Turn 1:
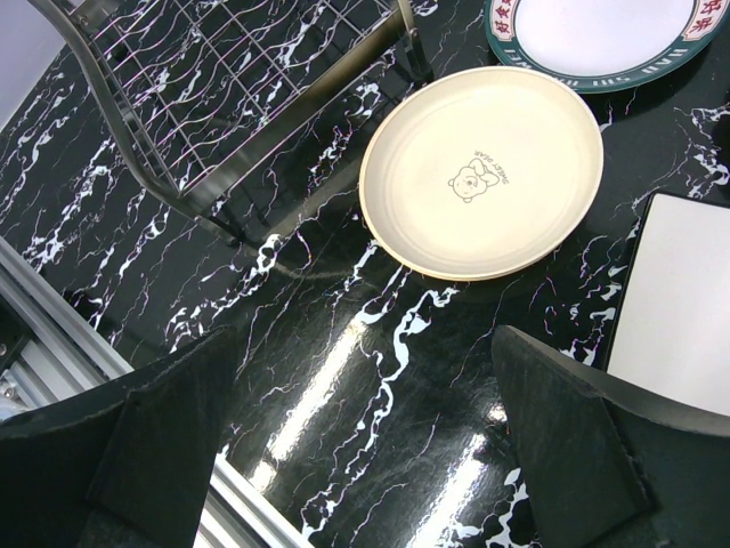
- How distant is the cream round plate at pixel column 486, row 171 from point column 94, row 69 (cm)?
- About 29.9 cm.
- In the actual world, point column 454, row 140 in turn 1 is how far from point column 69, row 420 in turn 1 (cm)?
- About 39.0 cm.
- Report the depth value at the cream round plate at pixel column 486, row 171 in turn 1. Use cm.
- About 39.1 cm.
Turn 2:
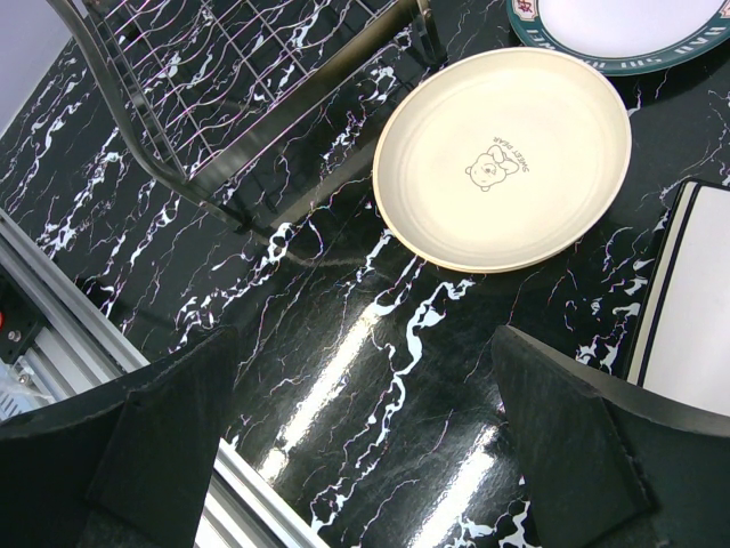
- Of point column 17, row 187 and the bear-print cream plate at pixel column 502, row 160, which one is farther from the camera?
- Point column 17, row 187.
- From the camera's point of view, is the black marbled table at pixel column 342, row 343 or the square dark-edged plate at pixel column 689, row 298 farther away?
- The black marbled table.
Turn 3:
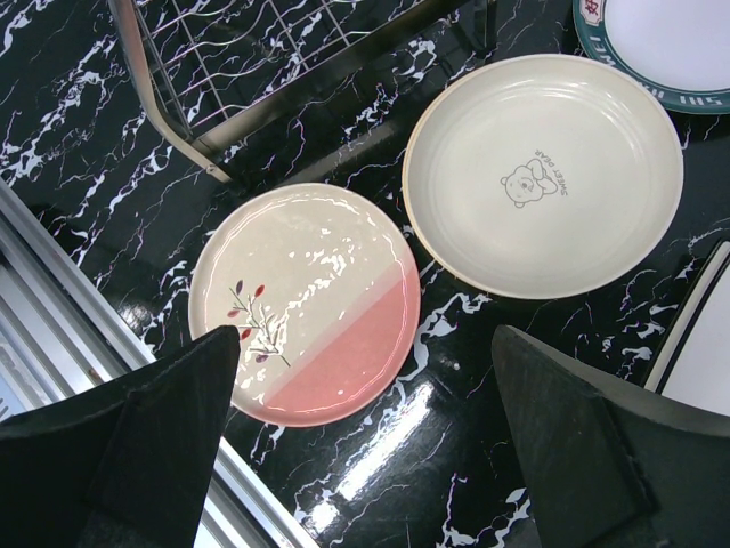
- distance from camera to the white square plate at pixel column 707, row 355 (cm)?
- About 30.0 cm.
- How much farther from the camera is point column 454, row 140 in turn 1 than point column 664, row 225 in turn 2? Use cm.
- 7.6 cm.
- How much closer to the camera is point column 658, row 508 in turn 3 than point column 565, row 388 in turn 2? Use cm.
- 2.9 cm.
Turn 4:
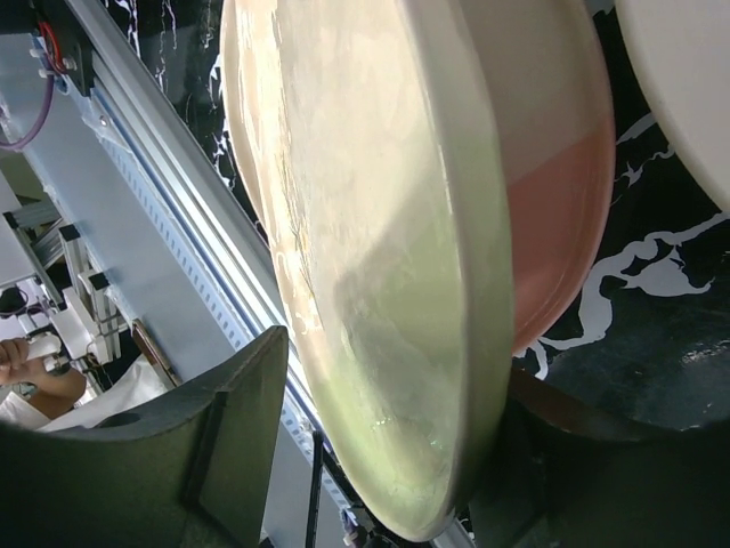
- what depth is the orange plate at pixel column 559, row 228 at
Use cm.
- About 14.6 cm.
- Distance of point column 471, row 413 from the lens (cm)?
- About 8.6 cm.
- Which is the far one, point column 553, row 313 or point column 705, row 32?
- Point column 553, row 313.
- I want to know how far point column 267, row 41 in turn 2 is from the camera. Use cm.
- About 52.8 cm.
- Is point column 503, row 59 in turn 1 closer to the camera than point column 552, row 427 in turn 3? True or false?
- False.
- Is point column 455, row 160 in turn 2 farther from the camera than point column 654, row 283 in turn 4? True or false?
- True.
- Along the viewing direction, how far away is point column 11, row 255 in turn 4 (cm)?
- About 204.4 cm.
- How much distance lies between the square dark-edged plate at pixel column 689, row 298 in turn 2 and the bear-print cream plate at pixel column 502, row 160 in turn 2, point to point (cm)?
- About 17.1 cm.
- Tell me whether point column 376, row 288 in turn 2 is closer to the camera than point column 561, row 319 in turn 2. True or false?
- False.
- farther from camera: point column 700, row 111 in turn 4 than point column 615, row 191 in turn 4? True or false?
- False.
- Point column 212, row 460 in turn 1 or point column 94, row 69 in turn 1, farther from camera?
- Point column 94, row 69 in turn 1.
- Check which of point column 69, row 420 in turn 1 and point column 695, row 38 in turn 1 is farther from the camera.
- Point column 695, row 38 in turn 1.
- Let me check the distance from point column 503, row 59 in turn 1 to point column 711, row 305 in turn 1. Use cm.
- About 26.8 cm.
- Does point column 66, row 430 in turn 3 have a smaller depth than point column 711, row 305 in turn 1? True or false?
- True.
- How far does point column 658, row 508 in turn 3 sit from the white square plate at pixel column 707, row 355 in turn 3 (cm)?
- About 29.9 cm.
